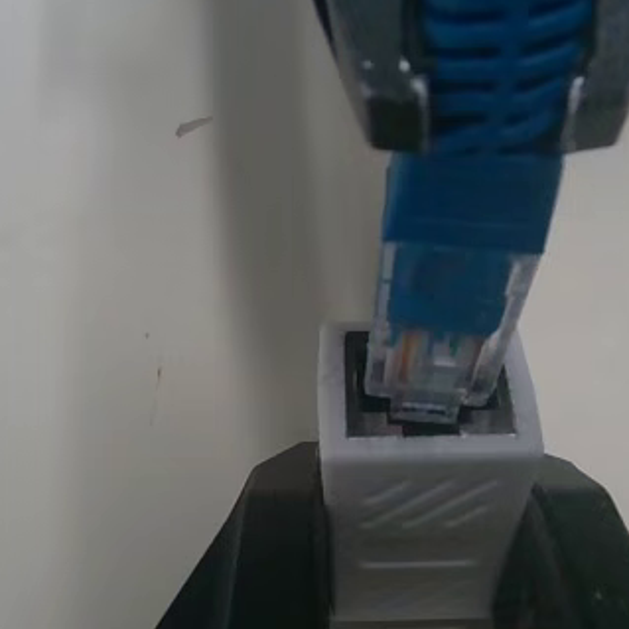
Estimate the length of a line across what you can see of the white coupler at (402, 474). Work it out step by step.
True size ≈ 2.0 cm
Edge pixels: (322, 474), (537, 474)
Size in the image = 537 − 322 = 215 px
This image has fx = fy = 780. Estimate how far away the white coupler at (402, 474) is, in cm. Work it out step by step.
Depth = focal length × true size ÷ size in the image = 780 × 2.0 ÷ 215 = 7.3 cm
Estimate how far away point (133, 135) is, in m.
0.139
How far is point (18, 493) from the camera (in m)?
0.107
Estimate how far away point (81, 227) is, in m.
0.130
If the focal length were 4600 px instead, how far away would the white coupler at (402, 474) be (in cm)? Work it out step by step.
Depth = focal length × true size ÷ size in the image = 4600 × 2.0 ÷ 215 = 42.8 cm
